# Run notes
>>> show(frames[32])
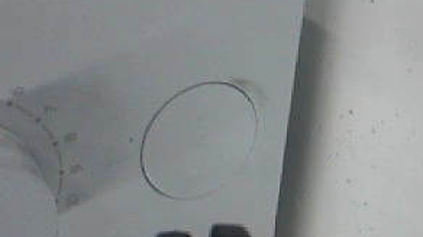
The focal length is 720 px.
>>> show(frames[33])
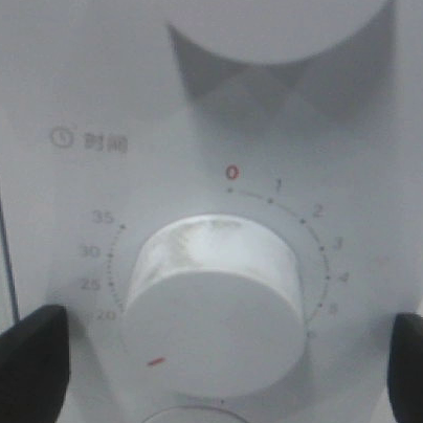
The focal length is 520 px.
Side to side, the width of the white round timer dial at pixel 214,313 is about 0.034 metres.
